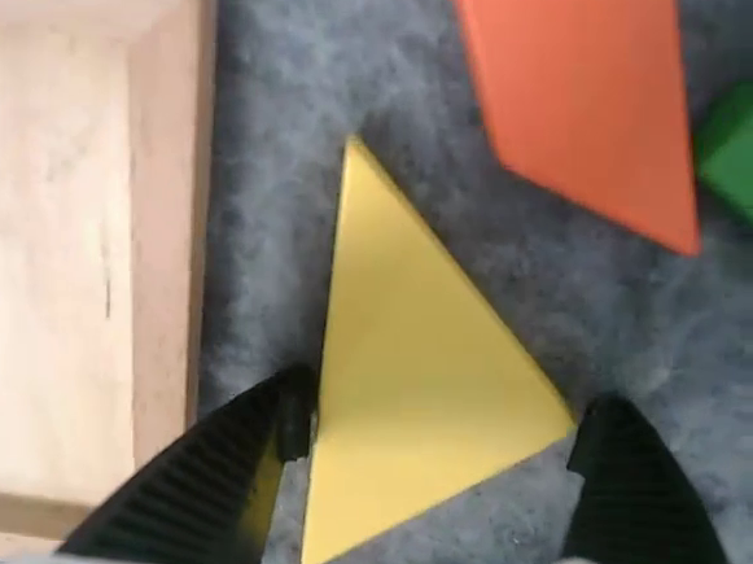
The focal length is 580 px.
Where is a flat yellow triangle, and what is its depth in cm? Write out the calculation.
Position in the image: (423, 357)
Edge pixels: (323, 353), (549, 379)
Size in the image = √((549 - 323)² + (379 - 353)²) = 227 px
True size ≈ 4.3 cm
Distance = focal length × true size / size in the image = 580 × 4.3 / 227 = 11.0 cm
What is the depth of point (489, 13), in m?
0.08
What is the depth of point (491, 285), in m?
0.10
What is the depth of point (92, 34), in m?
0.08
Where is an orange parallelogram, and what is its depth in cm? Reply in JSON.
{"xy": [585, 97], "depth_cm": 8.1}
